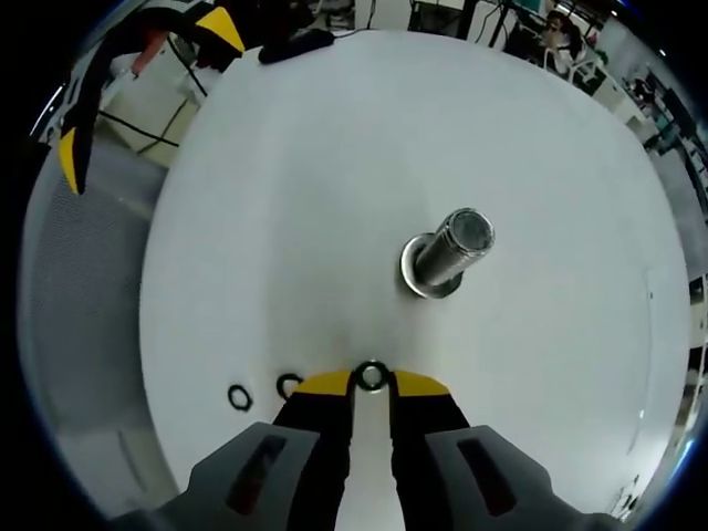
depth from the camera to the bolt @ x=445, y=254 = 0.082 meters.
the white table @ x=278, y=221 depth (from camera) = 0.145 meters.
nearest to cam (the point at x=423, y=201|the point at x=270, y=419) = The point at x=270, y=419.
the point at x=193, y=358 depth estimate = 0.124 meters.
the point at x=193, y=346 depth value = 0.126 meters.
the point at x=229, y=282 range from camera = 0.136 meters.
